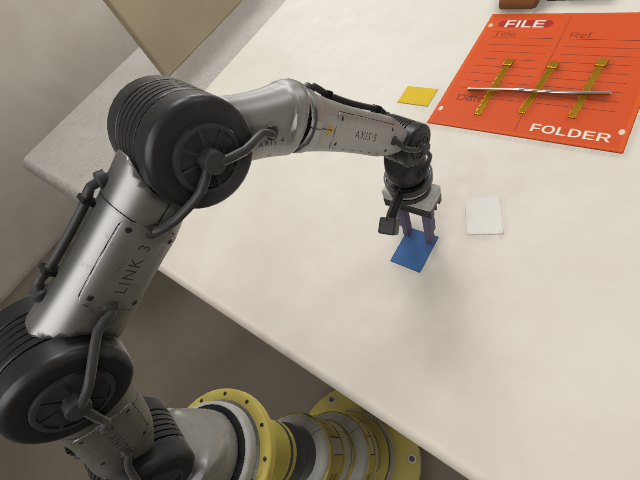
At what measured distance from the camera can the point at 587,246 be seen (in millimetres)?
548

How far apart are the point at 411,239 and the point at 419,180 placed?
196 mm

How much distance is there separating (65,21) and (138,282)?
267.8 centimetres

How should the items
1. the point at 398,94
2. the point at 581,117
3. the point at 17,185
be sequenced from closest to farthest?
1. the point at 581,117
2. the point at 398,94
3. the point at 17,185

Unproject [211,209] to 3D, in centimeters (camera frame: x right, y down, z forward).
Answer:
(-27.7, -7.8, 88.2)

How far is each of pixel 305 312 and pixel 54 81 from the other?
246.0cm

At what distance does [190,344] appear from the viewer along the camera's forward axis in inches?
64.74

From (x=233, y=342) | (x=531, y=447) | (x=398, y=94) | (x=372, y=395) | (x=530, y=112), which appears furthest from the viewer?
(x=233, y=342)

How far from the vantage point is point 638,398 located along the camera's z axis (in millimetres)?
438

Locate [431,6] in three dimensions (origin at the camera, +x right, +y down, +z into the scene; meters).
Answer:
(0.327, -0.685, 1.014)

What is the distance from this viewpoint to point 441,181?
698mm

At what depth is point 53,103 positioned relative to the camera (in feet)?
7.108

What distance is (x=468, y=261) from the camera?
598 millimetres

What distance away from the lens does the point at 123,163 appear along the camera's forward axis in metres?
0.218

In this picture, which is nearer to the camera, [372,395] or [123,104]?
[123,104]

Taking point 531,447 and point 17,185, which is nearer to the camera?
point 531,447

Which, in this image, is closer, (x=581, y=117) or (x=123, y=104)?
(x=123, y=104)

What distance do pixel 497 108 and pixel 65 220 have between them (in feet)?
9.051

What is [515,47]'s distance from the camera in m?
0.813

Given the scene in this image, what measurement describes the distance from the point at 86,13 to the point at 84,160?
1.238 metres

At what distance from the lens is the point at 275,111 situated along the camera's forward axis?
0.265 meters

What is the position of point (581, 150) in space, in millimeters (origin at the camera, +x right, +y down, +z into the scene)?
(479, -164, 633)

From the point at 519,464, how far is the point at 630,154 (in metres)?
0.543
